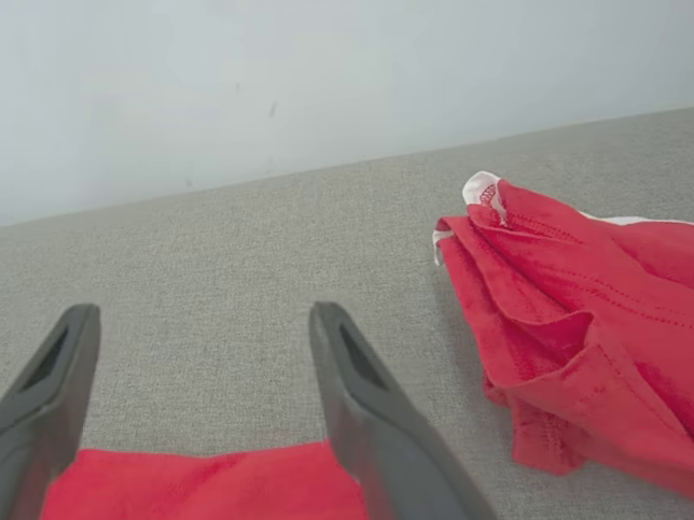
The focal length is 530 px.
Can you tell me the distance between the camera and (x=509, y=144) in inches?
17.88

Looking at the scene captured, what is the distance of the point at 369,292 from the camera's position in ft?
1.060

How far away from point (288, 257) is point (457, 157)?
169 mm

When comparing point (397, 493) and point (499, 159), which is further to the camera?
point (499, 159)

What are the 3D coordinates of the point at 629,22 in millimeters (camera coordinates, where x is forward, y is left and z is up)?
(570, -264, 228)

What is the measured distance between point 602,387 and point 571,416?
14 millimetres

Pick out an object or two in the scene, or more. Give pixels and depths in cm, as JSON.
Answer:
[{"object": "crumpled red cloth", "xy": [652, 349], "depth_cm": 21.6}]

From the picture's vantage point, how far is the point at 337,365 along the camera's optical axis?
8.8cm

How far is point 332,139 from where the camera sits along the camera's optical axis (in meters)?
0.621

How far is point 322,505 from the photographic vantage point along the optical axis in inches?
8.67

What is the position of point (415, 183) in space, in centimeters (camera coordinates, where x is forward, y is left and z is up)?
(41.7, -4.9, 5.7)

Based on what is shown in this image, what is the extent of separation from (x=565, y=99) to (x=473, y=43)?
121 millimetres

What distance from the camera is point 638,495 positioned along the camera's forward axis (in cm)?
23.7

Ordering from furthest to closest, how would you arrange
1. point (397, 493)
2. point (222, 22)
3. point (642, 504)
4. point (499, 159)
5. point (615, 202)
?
1. point (222, 22)
2. point (499, 159)
3. point (615, 202)
4. point (642, 504)
5. point (397, 493)

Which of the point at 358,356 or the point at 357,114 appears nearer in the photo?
the point at 358,356

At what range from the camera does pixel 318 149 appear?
62.8 cm

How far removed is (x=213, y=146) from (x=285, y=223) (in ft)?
0.887

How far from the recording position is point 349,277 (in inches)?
13.15
